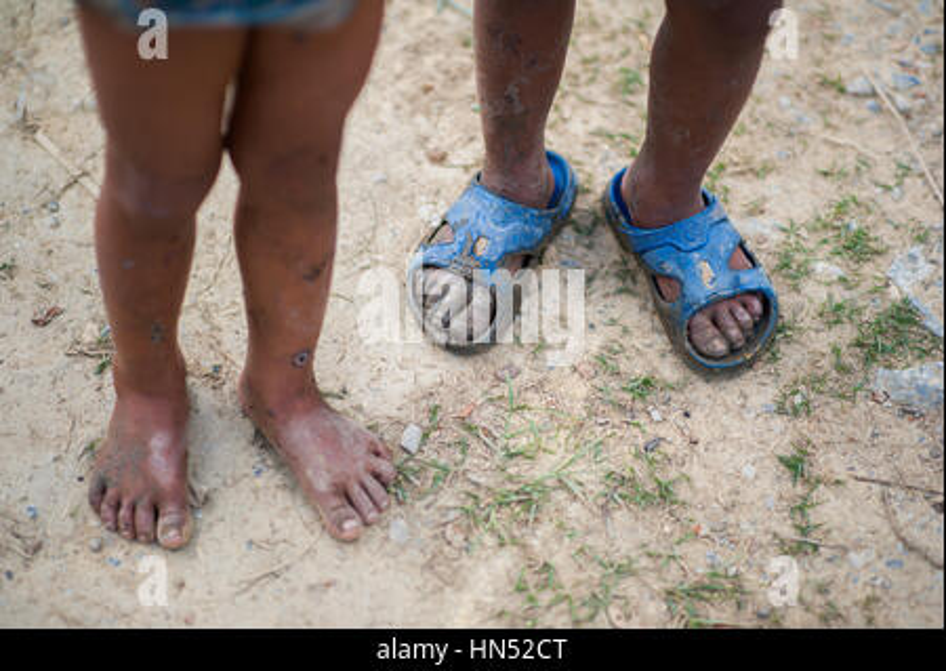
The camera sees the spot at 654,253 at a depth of 784 millimeters.
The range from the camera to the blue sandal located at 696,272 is 768 millimeters.
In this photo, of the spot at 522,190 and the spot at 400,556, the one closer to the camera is the spot at 400,556.
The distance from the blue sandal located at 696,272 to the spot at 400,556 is 261 millimeters.
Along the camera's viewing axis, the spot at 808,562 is 687 millimeters out.
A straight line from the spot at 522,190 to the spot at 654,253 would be 96 millimeters long.
